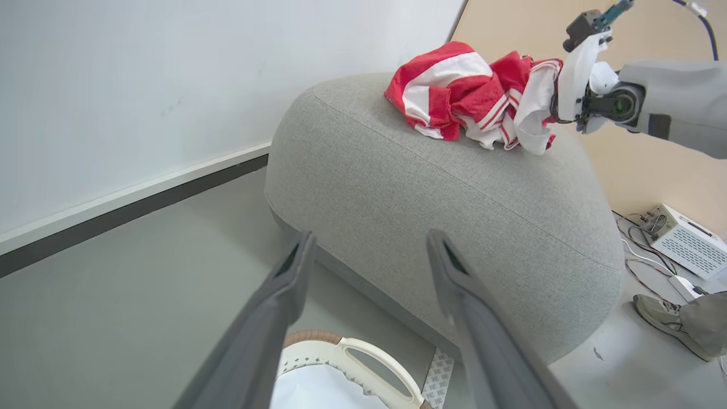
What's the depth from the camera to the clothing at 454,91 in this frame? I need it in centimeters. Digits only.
35.5
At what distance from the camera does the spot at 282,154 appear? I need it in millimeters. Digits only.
446
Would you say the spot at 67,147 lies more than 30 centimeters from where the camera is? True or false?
true
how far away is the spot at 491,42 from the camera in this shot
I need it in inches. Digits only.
54.9
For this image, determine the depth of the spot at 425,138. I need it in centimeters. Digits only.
38.0
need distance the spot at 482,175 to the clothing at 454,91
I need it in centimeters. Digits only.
11.4
